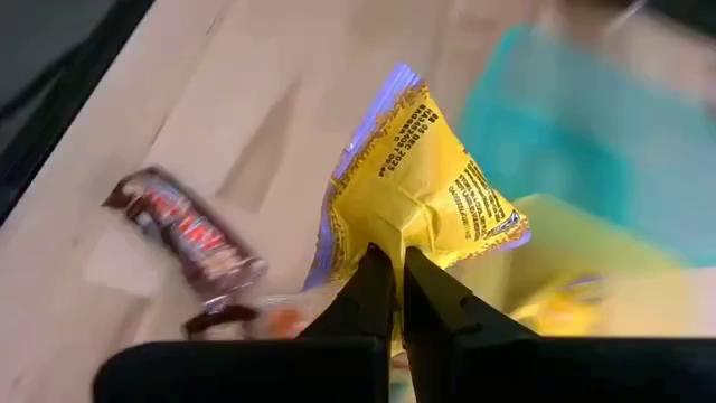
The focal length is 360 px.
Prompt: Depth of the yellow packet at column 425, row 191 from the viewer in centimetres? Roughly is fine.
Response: 10

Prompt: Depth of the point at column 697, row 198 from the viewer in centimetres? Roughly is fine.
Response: 34

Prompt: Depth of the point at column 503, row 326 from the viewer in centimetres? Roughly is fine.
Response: 6

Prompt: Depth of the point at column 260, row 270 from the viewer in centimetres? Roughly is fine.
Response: 23

